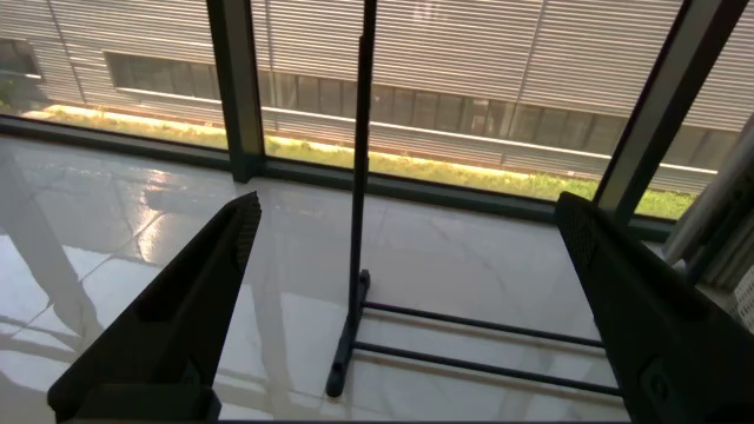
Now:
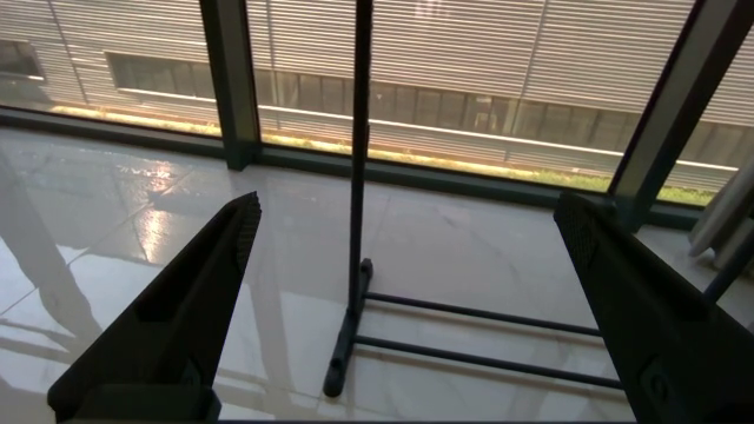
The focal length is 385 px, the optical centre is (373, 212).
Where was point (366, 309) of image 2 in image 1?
[364, 316]
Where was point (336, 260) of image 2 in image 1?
[335, 271]
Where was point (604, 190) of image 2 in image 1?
[591, 197]
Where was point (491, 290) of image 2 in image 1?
[478, 298]
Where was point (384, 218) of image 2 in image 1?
[380, 228]
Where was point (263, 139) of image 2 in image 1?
[266, 150]
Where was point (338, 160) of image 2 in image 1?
[339, 174]
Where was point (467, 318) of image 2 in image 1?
[454, 325]
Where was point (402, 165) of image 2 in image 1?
[398, 178]
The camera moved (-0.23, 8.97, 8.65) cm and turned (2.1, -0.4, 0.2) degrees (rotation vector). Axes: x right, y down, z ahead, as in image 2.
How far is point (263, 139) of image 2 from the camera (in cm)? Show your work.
In image 1: (266, 150)
Lens distortion: small
With the camera's turn undone = (266, 150) rotated by (-2.1, 0.4, -0.2) degrees = (269, 165)
Shift in y = 165 - 139 = 26 px
Pixels from centre = 165 - 212 = -47 px
Depth = (focal length × move down - pixels from centre × move ahead) / shift = (385 × 8.97 - (-47) × 8.65) / 26 = (3453.45 - (-406.55)) / 26 = 3860 / 26 = 148.5 cm
